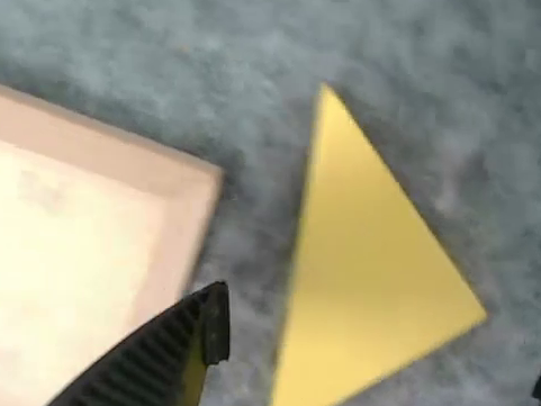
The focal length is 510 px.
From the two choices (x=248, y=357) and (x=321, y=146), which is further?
(x=248, y=357)

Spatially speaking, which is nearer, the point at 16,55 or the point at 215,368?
the point at 16,55

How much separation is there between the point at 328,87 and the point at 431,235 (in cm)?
4.2

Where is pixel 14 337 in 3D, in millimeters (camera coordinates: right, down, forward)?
(-69, 36, 136)

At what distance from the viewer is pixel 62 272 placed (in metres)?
0.13

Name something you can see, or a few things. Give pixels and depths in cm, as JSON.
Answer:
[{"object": "large yellow triangle", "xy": [368, 274], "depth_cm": 12.3}]

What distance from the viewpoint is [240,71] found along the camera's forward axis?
119mm

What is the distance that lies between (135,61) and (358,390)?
0.11 meters

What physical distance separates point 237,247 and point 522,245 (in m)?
0.07

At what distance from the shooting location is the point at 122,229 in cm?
12.8

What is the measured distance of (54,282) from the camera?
131mm

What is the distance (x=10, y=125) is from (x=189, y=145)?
0.129 ft

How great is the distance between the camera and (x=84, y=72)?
11.9cm

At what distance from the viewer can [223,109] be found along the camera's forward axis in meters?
0.12

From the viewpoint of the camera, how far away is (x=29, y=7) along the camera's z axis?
0.376ft

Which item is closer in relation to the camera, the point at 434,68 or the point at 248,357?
the point at 434,68

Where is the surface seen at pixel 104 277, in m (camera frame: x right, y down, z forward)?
(-0.043, 0.019, 0.132)

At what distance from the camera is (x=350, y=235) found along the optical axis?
12.0cm
